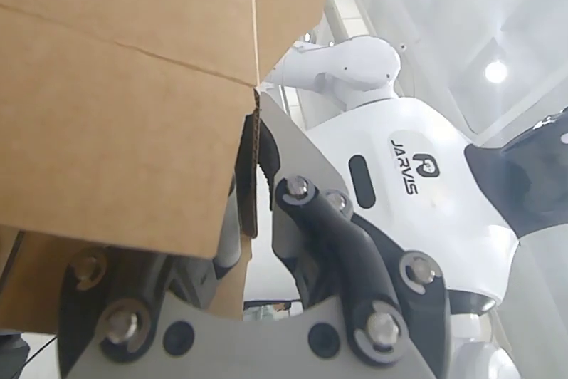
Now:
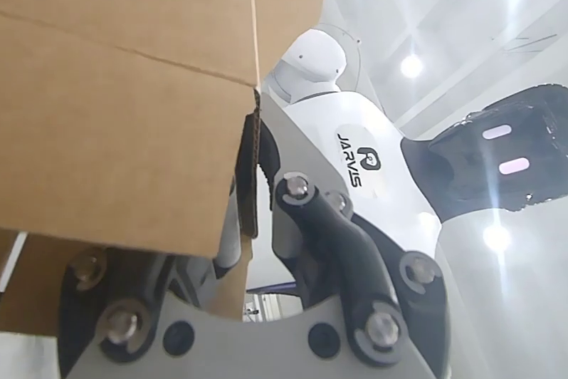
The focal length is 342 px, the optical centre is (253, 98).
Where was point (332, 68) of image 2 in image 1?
[383, 73]
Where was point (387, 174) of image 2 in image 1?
[448, 182]
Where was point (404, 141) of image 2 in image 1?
[470, 148]
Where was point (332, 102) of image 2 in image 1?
[387, 109]
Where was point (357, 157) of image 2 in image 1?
[413, 163]
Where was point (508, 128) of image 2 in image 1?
out of view
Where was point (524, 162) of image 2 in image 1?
out of view
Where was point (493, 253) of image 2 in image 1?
out of view
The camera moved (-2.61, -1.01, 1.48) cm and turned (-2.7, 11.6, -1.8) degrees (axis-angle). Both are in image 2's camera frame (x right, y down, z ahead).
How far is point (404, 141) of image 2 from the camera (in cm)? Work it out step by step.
Same point in image 1: (470, 148)
Lens distortion: too large to triangulate
Estimated depth ≈ 51.1 cm
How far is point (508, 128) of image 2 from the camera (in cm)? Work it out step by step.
Same point in image 1: out of view, so can't triangulate
Estimated depth ≈ 47.8 cm
